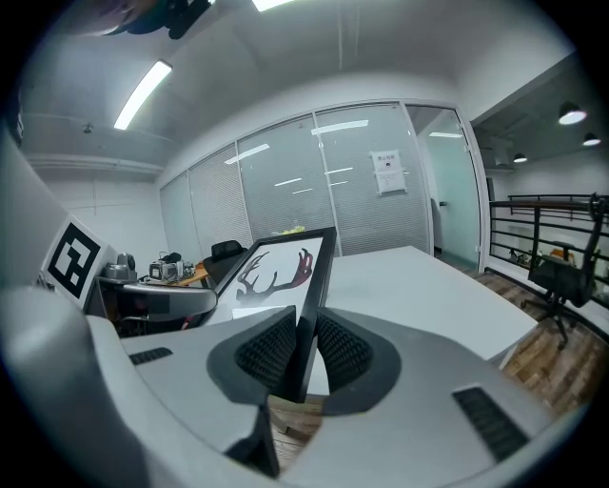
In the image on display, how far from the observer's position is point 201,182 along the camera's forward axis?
75.05 inches

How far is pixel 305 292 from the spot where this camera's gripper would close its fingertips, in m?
0.025

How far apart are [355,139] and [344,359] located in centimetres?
185.4

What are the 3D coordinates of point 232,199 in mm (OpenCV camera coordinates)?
(-1015, -547, 1822)

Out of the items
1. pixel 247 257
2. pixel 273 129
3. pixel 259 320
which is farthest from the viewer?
pixel 273 129

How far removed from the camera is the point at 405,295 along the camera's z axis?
1.528 feet

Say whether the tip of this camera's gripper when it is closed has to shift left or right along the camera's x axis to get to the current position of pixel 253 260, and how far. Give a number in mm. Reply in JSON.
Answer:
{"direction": "left", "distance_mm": 66}

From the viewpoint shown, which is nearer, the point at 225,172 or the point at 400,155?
the point at 400,155

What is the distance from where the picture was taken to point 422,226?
4.533 feet

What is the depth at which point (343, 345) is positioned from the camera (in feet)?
0.246

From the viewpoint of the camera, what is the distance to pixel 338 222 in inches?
62.23

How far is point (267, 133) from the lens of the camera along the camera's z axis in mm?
1580

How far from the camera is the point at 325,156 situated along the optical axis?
1489mm

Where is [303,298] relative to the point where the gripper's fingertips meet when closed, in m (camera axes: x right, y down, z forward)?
(0.004, 0.002, 0.021)

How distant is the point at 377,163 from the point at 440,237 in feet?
6.016

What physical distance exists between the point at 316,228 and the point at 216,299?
60.35 inches

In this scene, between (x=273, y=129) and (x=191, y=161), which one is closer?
(x=273, y=129)

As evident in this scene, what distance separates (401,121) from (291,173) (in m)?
1.479

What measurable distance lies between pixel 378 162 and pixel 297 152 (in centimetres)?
93.0

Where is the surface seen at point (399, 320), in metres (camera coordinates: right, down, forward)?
(0.285, 0.249, 0.360)

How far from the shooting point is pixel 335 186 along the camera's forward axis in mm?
1522

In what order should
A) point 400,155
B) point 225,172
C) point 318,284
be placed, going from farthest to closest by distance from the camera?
1. point 225,172
2. point 400,155
3. point 318,284

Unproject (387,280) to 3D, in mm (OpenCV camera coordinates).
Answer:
(386, 196, 613)

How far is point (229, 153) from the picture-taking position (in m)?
1.731

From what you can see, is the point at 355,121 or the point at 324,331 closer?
the point at 324,331

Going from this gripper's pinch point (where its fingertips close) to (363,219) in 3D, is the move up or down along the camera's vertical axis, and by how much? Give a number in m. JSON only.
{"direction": "up", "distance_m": 0.270}

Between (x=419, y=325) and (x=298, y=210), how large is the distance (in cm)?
152.6
